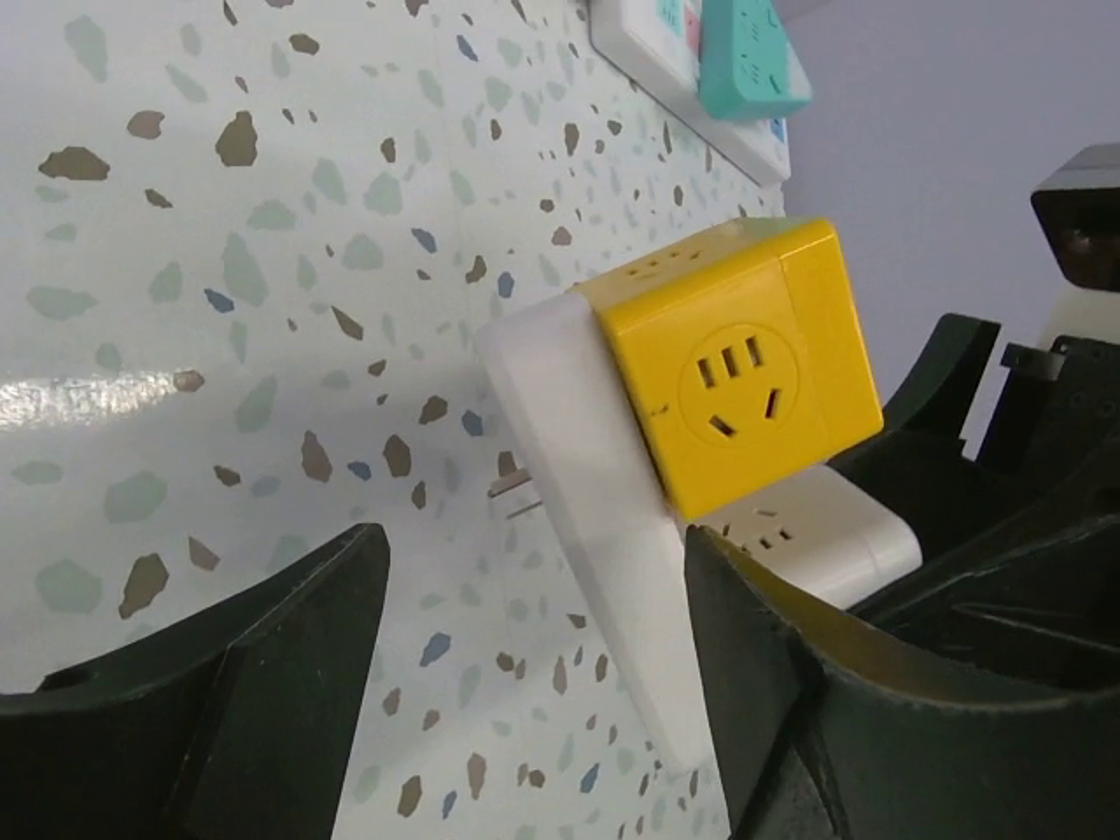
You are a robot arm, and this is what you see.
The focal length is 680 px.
Q: Pushing the yellow cube seen at 732,324 from its right side in the image, would it travel toward the edge or the middle of the photo?
A: the middle
Q: Is the sign of range_to(the white power strip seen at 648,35) minus range_to(the yellow cube seen at 732,324) negative or positive?
A: positive
Q: If the picture were flipped upside down, would the yellow cube seen at 732,324 be below the white power strip?
A: no
